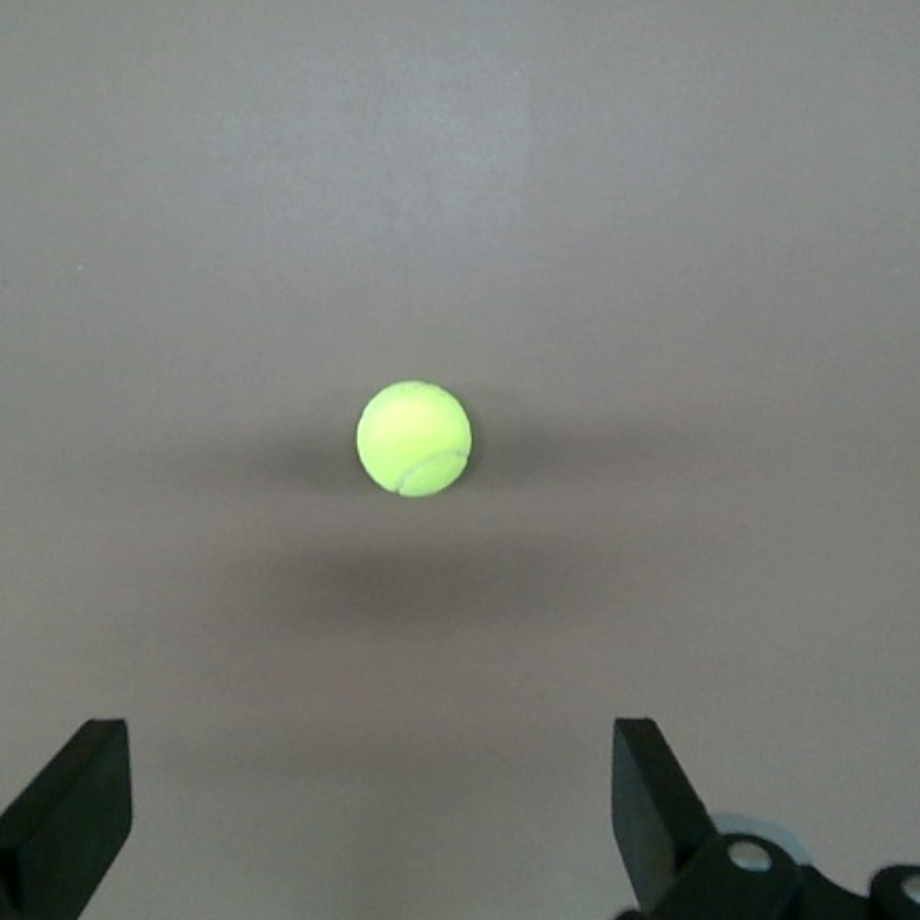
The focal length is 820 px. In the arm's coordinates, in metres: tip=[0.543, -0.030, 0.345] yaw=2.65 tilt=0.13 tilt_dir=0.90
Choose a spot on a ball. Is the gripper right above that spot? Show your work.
Ball: pixel (415, 436)
Where the gripper would land: (418, 419)
Gap right in the picture ≈ -0.002 m
Gap up in the picture ≈ -0.009 m
Picture right, in the arm's axes = (cos(yaw), sin(yaw)) = (cos(2.65), sin(2.65)) = (-0.882, 0.472)
Picture up, in the arm's axes = (-sin(yaw), cos(yaw)) = (-0.472, -0.882)
Move = gap right · picture right + gap up · picture up = -0.002 · (-0.882, 0.472) + (-0.009) · (-0.472, -0.882) = (0.006, 0.007) m
New position = tip + move = (0.543, -0.030) + (0.006, 0.007) = (0.549, -0.023) m
Distance to move = √(0.006² + 0.007²) = 0.009 m
Lined up (within 0.02 m)? 0.009 < 0.02, so yes
